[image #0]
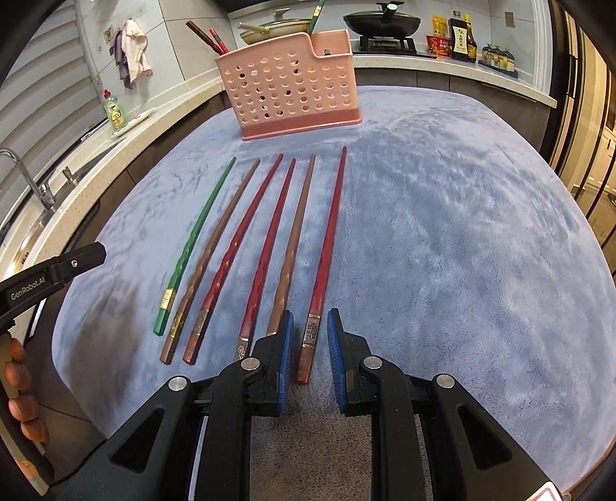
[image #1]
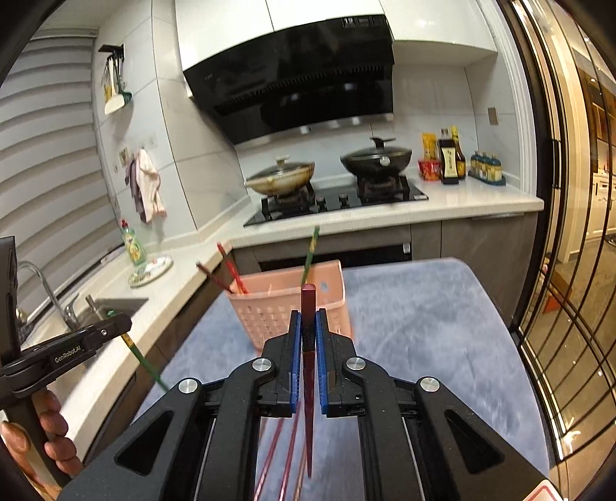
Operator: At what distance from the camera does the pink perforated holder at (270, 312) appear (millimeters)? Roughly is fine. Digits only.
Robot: 358
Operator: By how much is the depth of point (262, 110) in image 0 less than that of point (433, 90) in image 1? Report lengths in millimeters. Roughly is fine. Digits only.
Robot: 656
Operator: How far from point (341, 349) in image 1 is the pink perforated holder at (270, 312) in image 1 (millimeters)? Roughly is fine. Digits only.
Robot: 286
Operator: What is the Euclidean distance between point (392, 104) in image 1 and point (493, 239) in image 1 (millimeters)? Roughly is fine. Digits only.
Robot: 790
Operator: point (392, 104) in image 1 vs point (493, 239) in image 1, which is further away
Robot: point (392, 104) in image 1
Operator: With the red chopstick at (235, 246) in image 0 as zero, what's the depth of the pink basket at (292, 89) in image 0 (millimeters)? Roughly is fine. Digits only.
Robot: 73
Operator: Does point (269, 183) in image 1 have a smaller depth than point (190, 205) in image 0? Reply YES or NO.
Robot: NO.
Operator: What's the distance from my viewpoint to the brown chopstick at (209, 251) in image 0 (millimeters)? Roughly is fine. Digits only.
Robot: 187
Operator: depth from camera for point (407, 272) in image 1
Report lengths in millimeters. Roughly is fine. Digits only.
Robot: 541
